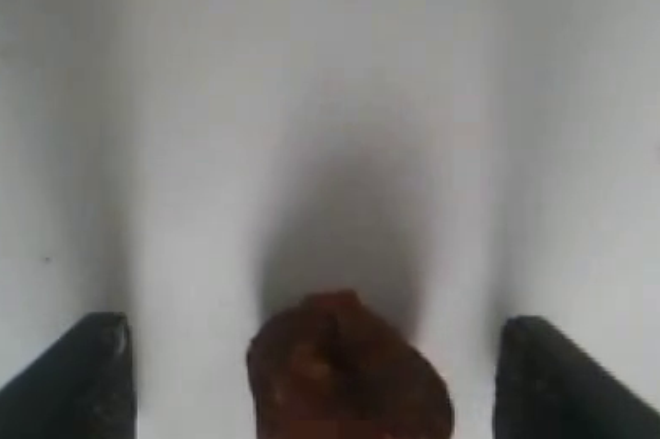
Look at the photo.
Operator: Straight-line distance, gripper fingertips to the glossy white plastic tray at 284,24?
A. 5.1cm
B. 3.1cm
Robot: A
